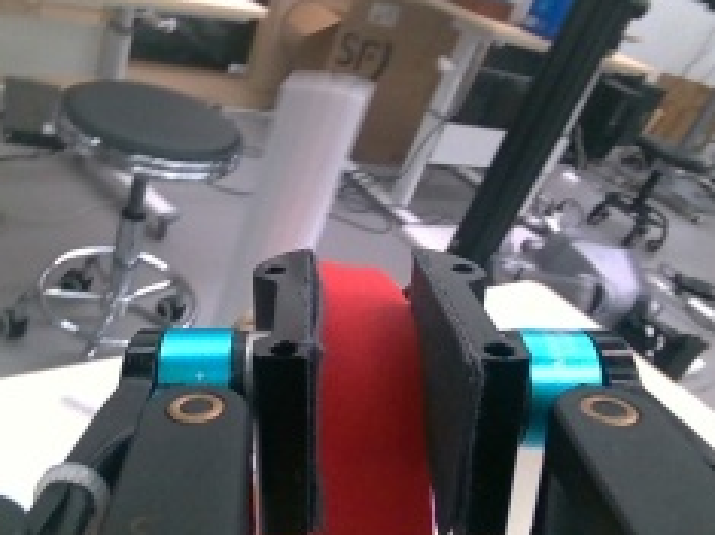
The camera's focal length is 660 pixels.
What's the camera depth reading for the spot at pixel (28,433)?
Roughly 0.35 m

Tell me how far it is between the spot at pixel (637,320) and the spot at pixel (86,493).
Roughly 2.23 m

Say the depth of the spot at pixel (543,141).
Roughly 1.42 m

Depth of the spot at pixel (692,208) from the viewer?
Roughly 4.20 m

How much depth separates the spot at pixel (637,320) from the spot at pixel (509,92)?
Roughly 0.43 m

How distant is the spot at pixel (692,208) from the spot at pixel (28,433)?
Roughly 4.46 m

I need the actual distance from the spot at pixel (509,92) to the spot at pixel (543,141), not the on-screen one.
Roughly 1.19 m

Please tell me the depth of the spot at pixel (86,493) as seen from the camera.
Roughly 0.06 m

